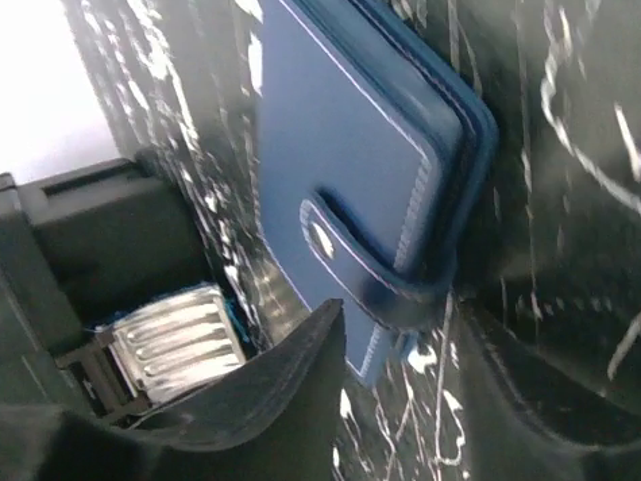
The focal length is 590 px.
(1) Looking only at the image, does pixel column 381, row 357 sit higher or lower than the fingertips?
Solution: lower
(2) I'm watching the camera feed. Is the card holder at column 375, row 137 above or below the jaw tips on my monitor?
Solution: above
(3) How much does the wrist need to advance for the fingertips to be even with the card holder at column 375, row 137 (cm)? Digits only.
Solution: 1.0
